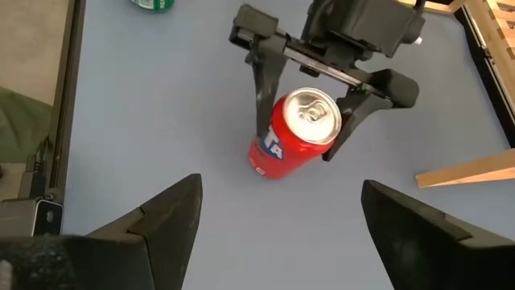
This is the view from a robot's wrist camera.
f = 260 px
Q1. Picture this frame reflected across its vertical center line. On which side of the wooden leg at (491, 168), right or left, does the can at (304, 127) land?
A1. right

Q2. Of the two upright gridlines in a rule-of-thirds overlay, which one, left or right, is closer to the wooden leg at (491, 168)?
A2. right

